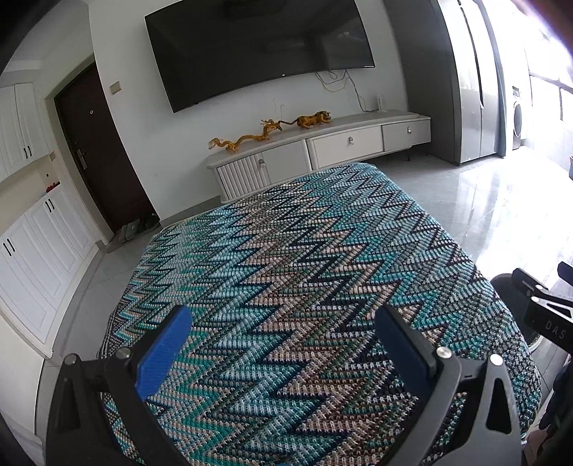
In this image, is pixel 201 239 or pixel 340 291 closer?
pixel 340 291

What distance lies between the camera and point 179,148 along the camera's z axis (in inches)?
51.98

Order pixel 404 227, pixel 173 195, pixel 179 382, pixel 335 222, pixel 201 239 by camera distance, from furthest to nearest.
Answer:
pixel 173 195, pixel 201 239, pixel 335 222, pixel 404 227, pixel 179 382

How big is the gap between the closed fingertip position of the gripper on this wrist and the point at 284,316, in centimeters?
12.4

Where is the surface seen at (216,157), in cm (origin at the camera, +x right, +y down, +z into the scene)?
(-43.1, -53.5, 130.2)

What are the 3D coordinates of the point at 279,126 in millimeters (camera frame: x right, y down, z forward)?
(-26, -787, 1369)

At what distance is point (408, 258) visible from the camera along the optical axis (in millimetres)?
256

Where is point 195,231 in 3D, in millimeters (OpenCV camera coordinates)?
(-192, -21, 452)

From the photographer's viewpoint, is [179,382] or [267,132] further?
[267,132]

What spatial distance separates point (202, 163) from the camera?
1.429 metres

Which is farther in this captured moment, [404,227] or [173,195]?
[173,195]

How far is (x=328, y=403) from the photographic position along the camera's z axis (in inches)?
6.00

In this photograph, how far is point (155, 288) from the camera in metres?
0.344

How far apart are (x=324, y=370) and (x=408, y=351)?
0.141 meters

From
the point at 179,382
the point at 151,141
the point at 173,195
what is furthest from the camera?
the point at 173,195

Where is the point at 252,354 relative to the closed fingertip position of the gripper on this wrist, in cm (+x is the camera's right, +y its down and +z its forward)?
(-3.3, 8.7, 8.1)

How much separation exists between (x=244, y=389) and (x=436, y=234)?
0.322 m

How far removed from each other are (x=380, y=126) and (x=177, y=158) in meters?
1.477

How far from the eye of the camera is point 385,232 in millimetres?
304

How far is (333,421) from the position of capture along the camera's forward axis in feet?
0.452

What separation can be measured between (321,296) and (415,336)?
187 mm

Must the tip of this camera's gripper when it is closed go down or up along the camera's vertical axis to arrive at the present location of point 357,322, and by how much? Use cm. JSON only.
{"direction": "down", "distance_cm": 5.1}

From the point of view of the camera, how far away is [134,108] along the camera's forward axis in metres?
1.063

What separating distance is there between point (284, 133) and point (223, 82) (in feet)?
1.821

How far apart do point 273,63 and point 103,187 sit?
2065mm

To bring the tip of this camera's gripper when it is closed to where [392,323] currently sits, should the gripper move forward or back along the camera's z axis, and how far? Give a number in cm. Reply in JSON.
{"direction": "back", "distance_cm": 4.9}

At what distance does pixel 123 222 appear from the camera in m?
1.999
